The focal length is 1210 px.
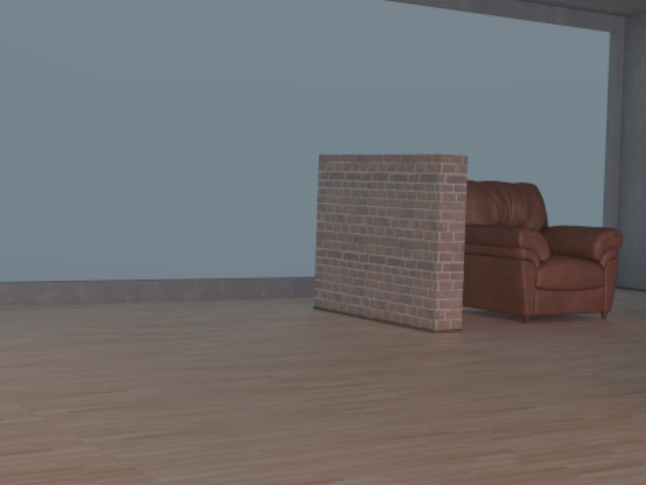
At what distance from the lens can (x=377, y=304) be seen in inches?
303

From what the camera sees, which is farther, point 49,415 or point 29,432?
point 49,415

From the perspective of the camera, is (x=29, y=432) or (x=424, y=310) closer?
(x=29, y=432)

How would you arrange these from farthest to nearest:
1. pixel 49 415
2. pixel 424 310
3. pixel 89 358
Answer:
pixel 424 310 > pixel 89 358 > pixel 49 415

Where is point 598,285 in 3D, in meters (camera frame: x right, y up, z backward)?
(1.87, -0.29, -8.11)

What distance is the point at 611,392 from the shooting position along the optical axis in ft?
17.1

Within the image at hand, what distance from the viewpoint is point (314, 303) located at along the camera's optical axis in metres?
8.36

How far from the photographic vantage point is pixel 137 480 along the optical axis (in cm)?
352

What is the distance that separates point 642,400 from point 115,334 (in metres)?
2.99

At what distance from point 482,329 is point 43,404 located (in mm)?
3432

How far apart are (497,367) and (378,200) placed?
6.87ft

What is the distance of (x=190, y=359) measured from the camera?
5871 mm

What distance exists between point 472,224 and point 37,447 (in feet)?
16.0

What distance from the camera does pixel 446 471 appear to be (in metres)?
3.69

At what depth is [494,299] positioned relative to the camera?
8043mm

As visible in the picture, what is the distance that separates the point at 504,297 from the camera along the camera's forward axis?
7.95m

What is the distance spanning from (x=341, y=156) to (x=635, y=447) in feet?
14.0

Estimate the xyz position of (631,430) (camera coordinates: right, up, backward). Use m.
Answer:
(1.12, -0.69, -4.37)

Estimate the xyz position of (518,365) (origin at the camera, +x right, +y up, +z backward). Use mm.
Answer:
(963, -604, -5947)

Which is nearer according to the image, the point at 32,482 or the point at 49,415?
the point at 32,482

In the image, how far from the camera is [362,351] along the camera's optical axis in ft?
20.7

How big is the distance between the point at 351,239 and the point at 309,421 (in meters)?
3.60

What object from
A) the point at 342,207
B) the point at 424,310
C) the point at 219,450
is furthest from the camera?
the point at 342,207
